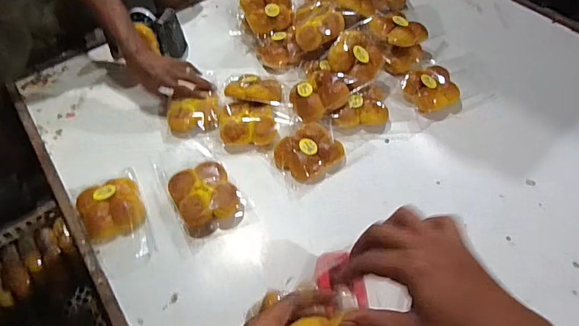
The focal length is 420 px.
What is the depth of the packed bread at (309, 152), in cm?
81.2
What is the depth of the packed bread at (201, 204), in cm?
75.7
